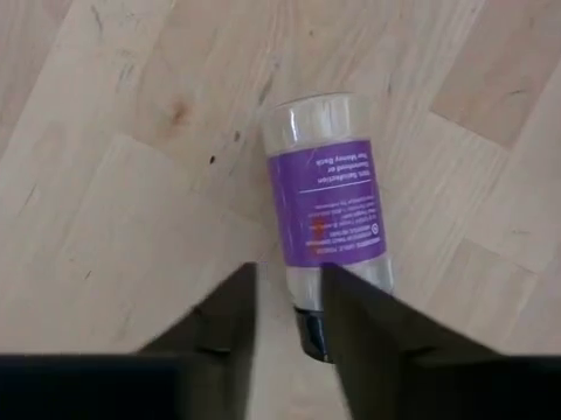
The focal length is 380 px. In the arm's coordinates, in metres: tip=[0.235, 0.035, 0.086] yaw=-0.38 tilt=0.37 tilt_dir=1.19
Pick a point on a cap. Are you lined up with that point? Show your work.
Cap: at (310, 319)
Going straight down, the gripper lands at: (271, 250)
Gap right in the picture ~ 0.015 m
Gap up in the picture ~ -0.026 m
Picture right, in the arm's axes = (cos(yaw), sin(yaw)) = (cos(-0.38), sin(-0.38)) = (0.929, -0.371)
Picture up, in the arm's axes = (-sin(yaw), cos(yaw)) = (0.371, 0.929)
Move = gap right * picture right + gap up * picture up = 0.015 * (0.929, -0.371) + (-0.026) * (0.371, 0.929) = (0.004, -0.030) m
Goal = tip + move = (0.235, 0.035) + (0.004, -0.030) = (0.239, 0.005) m
Length of the move = sqrt(0.004**2 + (-0.030)**2) = 0.030 m
Lined up (within 0.02 m)? 0.030 >= 0.02, so no
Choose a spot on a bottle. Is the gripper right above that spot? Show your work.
Bottle: at (314, 127)
Going straight down, the gripper lands at: (271, 250)
Gap right in the picture ~ 0.015 m
Gap up in the picture ~ 0.052 m
Picture right, in the arm's axes = (cos(yaw), sin(yaw)) = (cos(-0.38), sin(-0.38)) = (0.929, -0.371)
Picture up, in the arm's axes = (-sin(yaw), cos(yaw)) = (0.371, 0.929)
Move = gap right * picture right + gap up * picture up = 0.015 * (0.929, -0.371) + 0.052 * (0.371, 0.929) = (0.033, 0.043) m
Goal = tip + move = (0.235, 0.035) + (0.033, 0.043) = (0.268, 0.078) m
Length of the move = sqrt(0.033**2 + 0.043**2) = 0.054 m
Lined up (within 0.02 m)? 0.054 >= 0.02, so no
